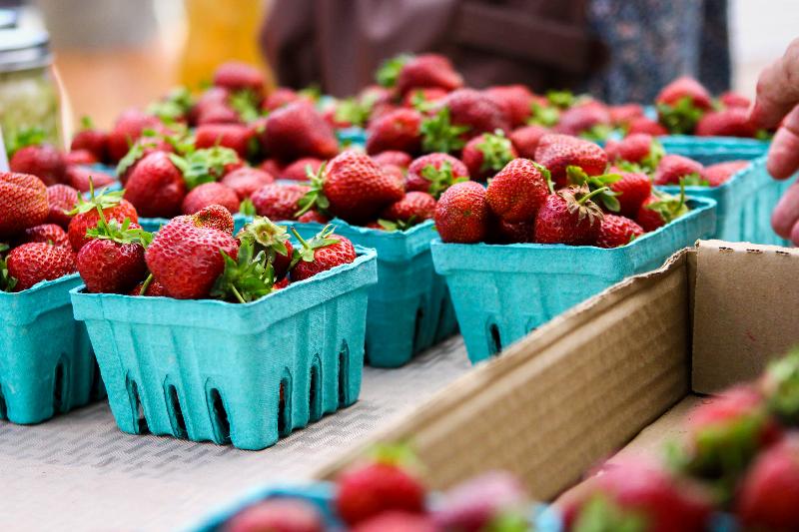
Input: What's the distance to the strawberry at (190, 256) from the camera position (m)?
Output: 0.783 meters from the camera.
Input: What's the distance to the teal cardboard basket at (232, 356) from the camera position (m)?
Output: 0.799 meters from the camera.
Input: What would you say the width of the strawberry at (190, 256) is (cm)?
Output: Around 3.6 centimeters, I'd say.
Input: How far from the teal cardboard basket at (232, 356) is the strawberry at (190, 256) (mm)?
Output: They're about 54 millimeters apart.
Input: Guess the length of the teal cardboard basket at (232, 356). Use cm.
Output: close to 12.8 centimeters
